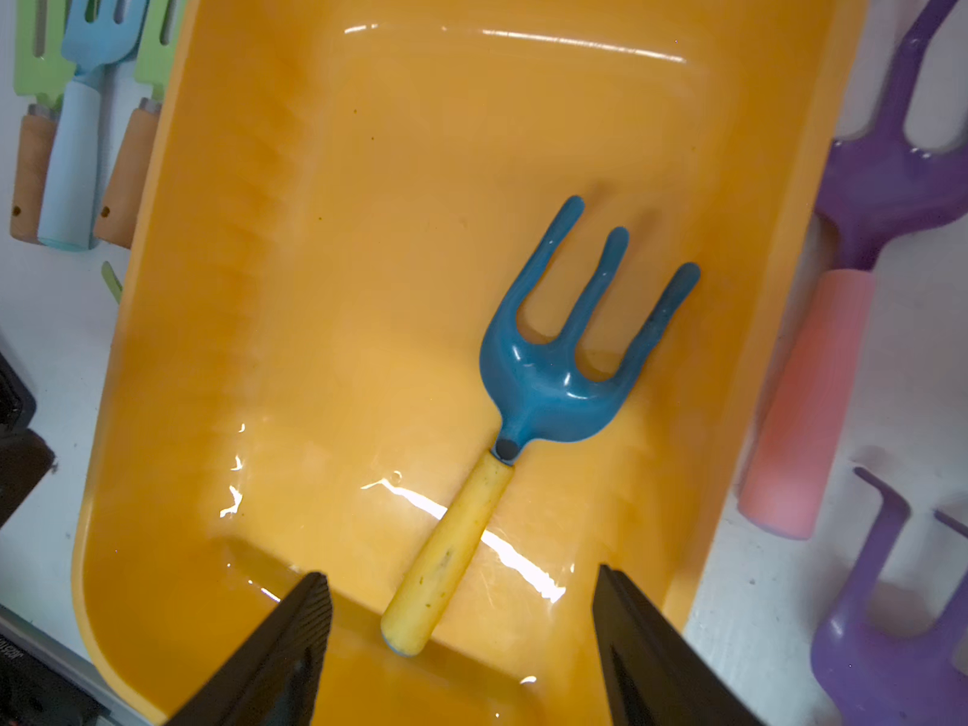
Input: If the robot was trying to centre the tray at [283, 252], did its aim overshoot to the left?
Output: No.
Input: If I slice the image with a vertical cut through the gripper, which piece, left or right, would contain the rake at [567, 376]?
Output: Right.
